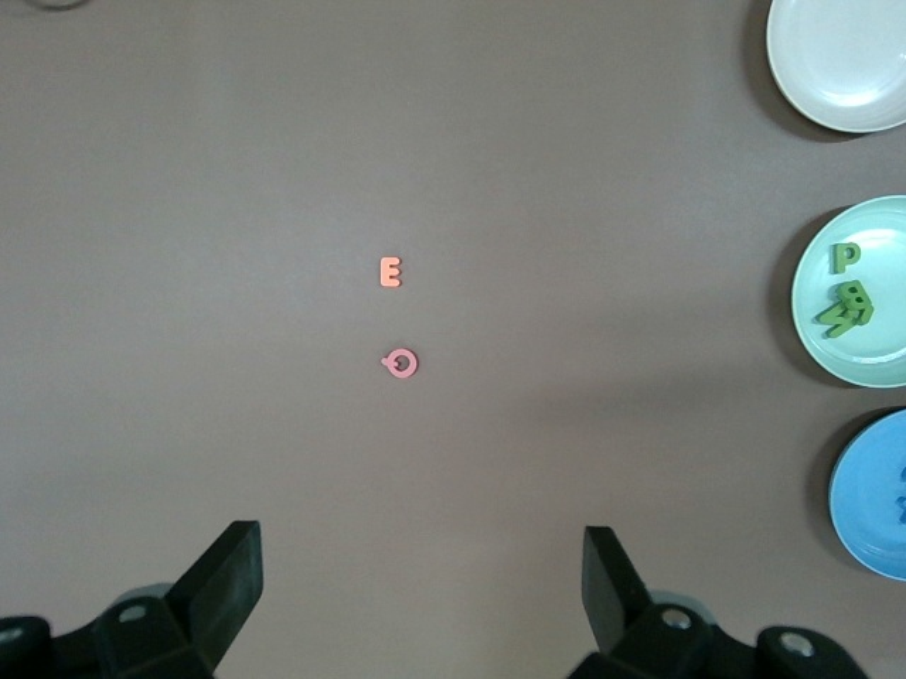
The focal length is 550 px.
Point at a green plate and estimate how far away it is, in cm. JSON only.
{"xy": [857, 340], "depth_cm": 58.8}
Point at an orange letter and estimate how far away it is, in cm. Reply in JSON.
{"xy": [388, 262], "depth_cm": 59.8}
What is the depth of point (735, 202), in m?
0.581
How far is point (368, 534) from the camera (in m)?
0.639
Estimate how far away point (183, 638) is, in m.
0.096
